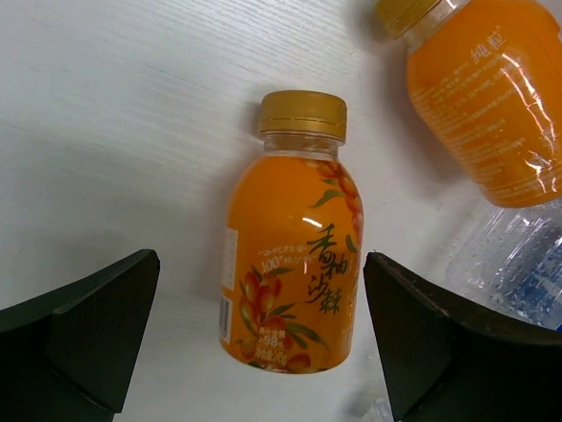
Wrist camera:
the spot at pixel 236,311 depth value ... 6 in.
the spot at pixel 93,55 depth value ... 6 in.
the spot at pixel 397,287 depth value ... 4 in.
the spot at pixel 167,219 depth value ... 8 in.
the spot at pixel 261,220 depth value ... 6 in.
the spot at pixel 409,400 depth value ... 4 in.
